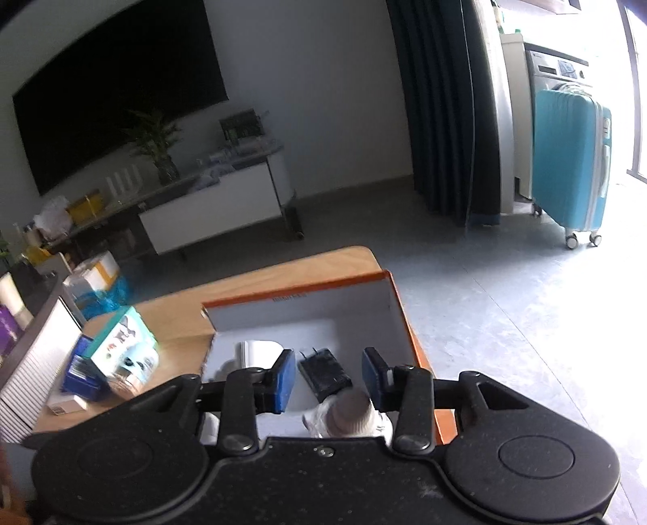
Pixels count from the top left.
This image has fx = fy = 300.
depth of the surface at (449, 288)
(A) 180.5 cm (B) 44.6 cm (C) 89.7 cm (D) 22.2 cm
(C) 89.7 cm
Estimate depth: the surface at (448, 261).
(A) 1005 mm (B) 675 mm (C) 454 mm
(A) 1005 mm
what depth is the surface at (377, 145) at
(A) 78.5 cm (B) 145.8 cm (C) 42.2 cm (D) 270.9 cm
(B) 145.8 cm
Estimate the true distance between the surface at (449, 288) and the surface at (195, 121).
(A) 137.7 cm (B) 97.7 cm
(A) 137.7 cm
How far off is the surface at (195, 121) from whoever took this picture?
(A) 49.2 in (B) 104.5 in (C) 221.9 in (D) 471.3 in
(A) 49.2 in
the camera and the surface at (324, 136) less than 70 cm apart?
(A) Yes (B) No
(B) No
